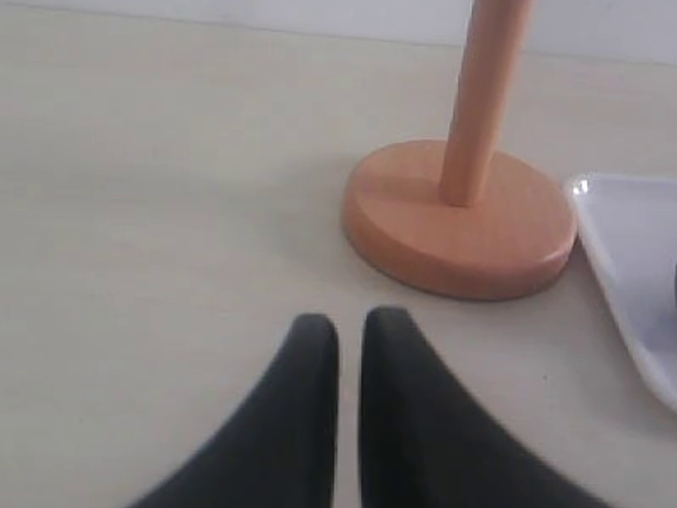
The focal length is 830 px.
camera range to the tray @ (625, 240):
463mm.
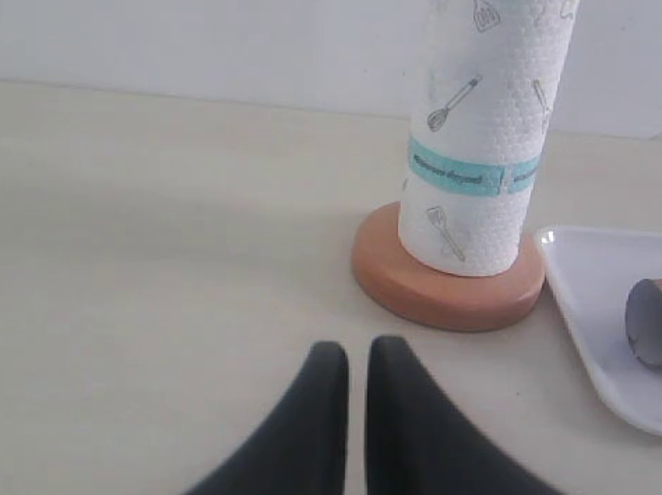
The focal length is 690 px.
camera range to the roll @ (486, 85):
337mm.
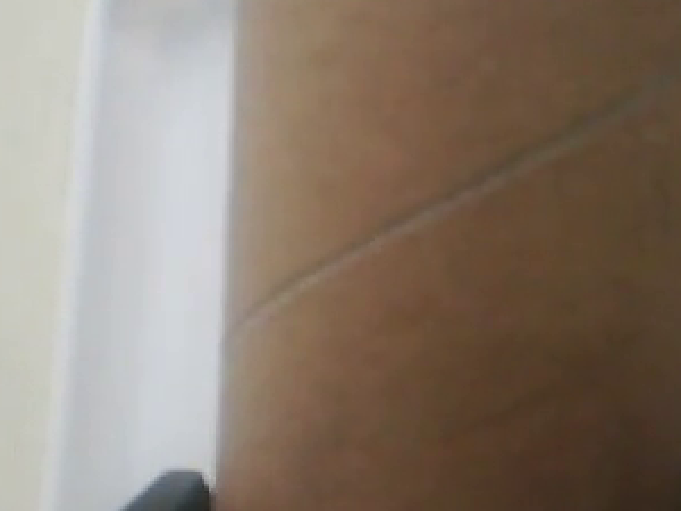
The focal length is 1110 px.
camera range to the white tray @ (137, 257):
215mm.
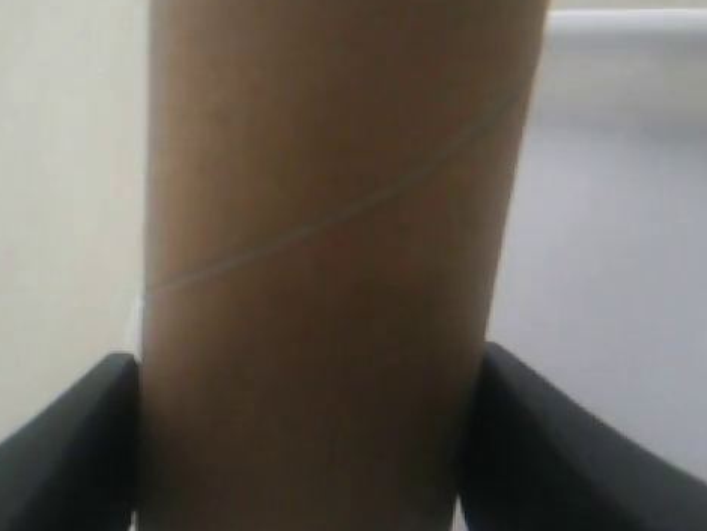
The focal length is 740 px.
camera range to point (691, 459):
150mm.
